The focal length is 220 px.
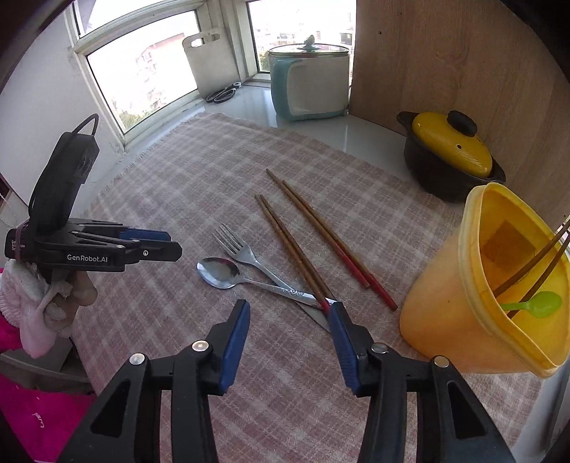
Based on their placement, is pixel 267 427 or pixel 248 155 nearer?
pixel 267 427

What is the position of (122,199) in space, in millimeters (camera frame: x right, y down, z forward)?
(-324, -96, 338)

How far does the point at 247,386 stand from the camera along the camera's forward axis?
0.180 m

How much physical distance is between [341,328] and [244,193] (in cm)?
25.2

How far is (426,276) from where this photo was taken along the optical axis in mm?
165

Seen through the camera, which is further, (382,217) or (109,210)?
(109,210)

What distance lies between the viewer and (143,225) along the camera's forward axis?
0.295 metres

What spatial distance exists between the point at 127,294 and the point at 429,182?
45.4cm

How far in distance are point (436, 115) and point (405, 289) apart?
26.6cm

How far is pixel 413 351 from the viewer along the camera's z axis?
0.179m

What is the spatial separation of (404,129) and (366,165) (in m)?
0.163

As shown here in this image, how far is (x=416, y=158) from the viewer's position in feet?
0.841

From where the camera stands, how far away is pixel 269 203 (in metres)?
0.287

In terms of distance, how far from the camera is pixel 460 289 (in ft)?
0.291

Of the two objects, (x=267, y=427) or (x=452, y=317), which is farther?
(x=267, y=427)

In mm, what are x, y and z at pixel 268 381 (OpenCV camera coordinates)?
(-18, 128, 181)

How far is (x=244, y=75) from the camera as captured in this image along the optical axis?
552 millimetres

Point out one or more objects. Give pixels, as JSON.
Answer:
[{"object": "pink sleeve", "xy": [42, 416]}]
